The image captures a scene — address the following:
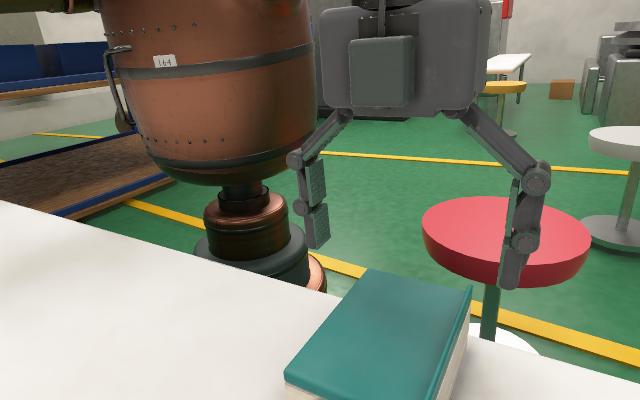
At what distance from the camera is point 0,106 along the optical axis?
221.00 inches

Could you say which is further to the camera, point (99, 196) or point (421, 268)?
point (99, 196)

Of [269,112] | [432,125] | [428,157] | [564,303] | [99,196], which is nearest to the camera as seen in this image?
[269,112]

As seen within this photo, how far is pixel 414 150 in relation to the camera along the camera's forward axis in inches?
151.38

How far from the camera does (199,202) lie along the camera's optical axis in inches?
114.96

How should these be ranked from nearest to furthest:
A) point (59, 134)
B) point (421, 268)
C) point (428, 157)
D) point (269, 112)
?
point (269, 112) < point (421, 268) < point (428, 157) < point (59, 134)

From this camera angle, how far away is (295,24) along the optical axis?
0.737 meters

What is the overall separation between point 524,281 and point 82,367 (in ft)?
2.918

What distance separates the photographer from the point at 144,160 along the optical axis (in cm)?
378.6

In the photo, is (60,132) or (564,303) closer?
(564,303)

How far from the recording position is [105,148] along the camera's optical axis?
437.2cm

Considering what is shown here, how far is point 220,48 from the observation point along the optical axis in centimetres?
65.9

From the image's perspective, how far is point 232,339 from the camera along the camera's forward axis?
40.0 centimetres

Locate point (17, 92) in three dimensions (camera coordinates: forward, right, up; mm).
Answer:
(2243, -1704, 606)

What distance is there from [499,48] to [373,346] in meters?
6.636

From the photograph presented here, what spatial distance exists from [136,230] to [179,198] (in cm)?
54.2

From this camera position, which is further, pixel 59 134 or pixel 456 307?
pixel 59 134

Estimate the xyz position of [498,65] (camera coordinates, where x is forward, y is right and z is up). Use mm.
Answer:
(4160, 1865, 1405)

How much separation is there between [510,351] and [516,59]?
521.7 centimetres

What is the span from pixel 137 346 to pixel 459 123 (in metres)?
4.924

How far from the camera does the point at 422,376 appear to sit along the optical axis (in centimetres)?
26.7

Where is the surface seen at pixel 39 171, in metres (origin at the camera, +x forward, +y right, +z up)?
(3.658, -2.577, 0.262)

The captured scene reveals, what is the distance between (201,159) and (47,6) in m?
0.433
